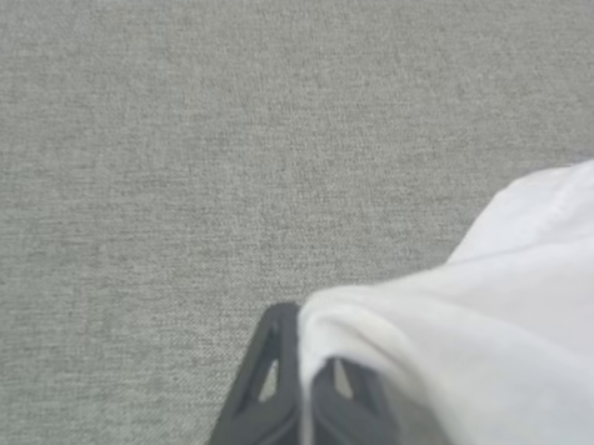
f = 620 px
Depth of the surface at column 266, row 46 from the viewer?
That's 0.244m.
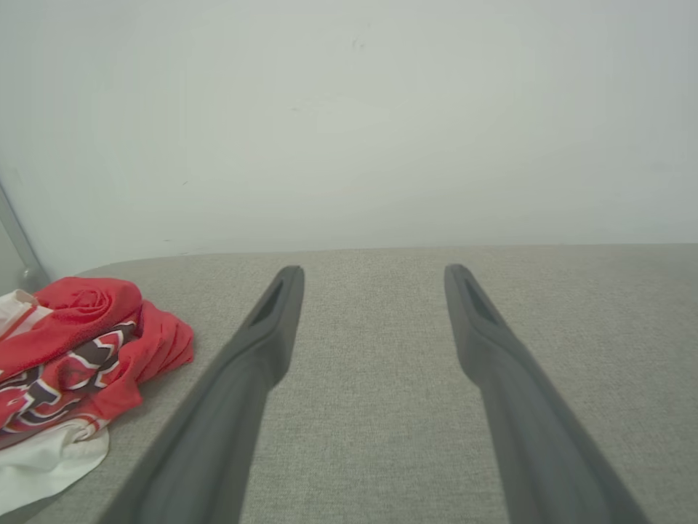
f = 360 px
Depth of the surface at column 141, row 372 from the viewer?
That's 0.265m.
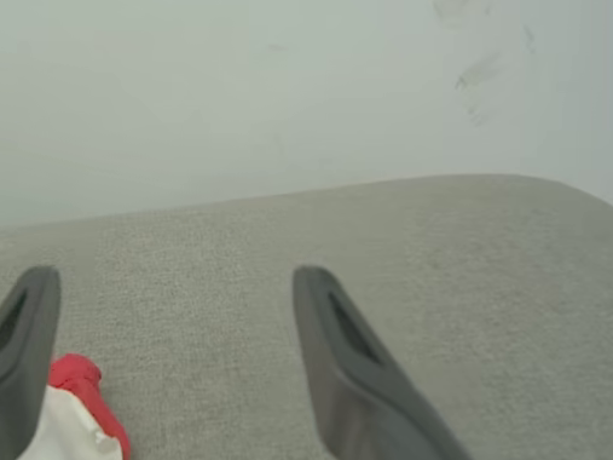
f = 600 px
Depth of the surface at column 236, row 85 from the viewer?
That's 0.594m.
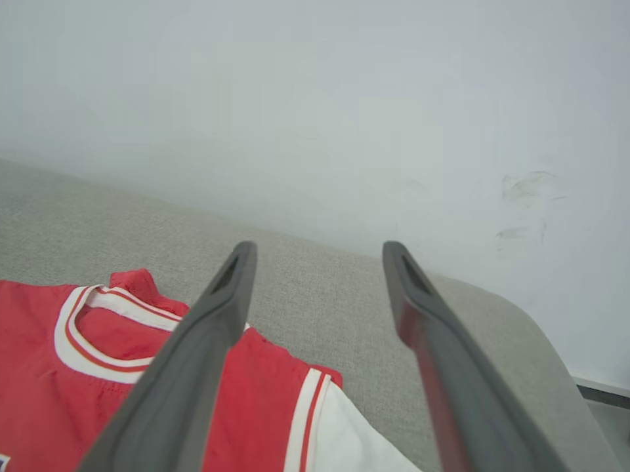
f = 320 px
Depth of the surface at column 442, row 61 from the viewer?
That's 0.481m.
